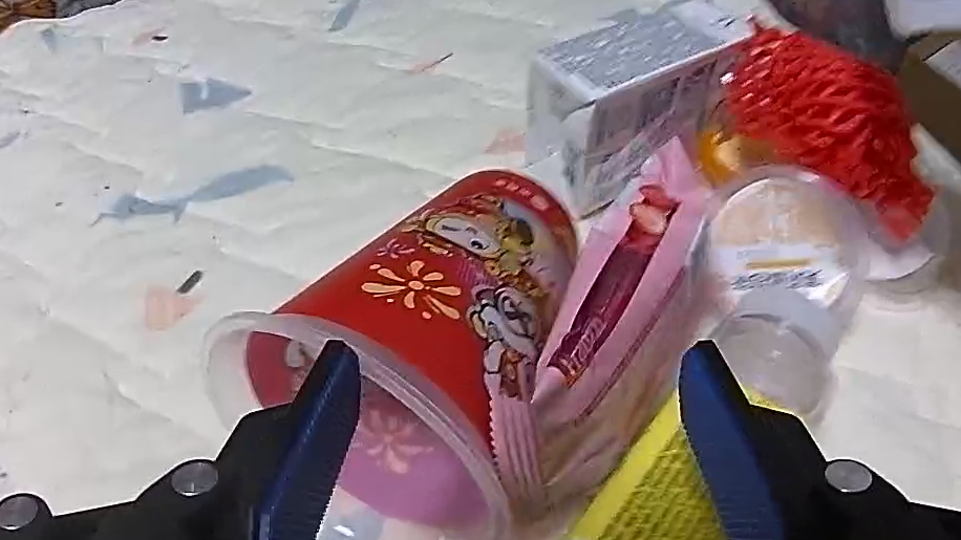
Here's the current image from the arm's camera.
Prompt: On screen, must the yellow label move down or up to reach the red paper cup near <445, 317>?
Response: up

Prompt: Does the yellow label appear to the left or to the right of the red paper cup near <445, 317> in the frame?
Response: right

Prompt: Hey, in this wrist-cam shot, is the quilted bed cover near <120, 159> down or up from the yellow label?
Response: up

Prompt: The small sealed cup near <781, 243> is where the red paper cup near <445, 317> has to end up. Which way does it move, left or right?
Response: right

